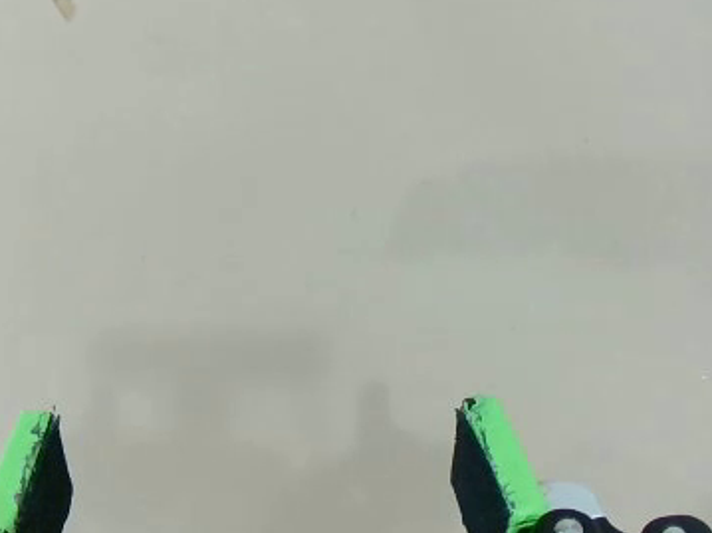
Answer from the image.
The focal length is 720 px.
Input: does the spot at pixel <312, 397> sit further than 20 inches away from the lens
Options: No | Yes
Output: No
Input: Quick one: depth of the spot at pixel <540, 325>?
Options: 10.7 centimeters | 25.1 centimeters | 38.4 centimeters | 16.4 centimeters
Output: 25.1 centimeters
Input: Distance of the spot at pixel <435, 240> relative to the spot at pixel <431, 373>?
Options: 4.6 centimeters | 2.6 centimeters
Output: 4.6 centimeters
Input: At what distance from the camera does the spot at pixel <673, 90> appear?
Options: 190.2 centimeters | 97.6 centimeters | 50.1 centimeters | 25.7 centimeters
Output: 25.7 centimeters
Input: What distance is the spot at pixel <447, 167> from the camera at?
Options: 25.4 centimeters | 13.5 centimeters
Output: 25.4 centimeters
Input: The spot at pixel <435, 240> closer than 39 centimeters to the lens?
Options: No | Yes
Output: Yes
